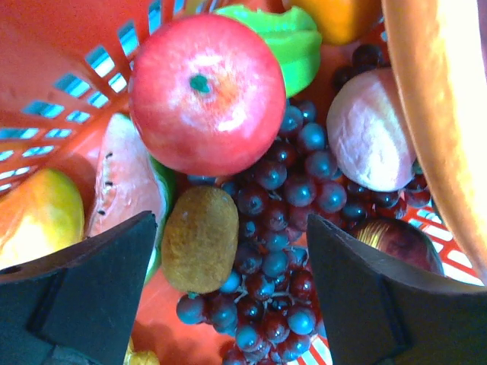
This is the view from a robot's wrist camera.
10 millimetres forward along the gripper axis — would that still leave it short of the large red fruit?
Yes.
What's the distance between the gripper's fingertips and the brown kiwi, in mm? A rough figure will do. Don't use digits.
Twenty-nine millimetres.
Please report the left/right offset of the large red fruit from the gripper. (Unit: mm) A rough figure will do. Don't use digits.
Left eight millimetres.
